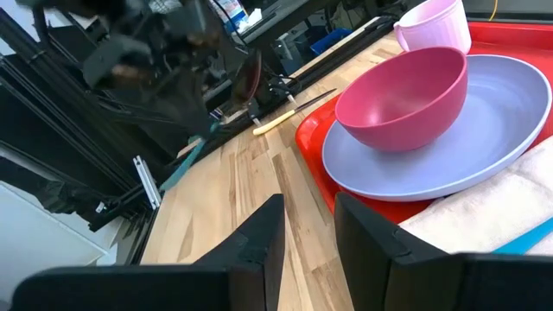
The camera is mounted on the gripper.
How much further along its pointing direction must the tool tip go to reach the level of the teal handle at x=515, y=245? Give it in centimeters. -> 8.0 centimeters
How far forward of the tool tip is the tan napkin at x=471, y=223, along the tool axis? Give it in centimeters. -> 11.0 centimeters
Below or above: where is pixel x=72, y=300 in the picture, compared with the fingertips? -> below
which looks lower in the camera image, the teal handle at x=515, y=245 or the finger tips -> the teal handle at x=515, y=245
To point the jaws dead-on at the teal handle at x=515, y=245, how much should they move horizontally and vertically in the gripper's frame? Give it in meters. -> 0.168 meters right / 0.083 meters down
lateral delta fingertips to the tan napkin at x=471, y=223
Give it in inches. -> 6.0 inches right
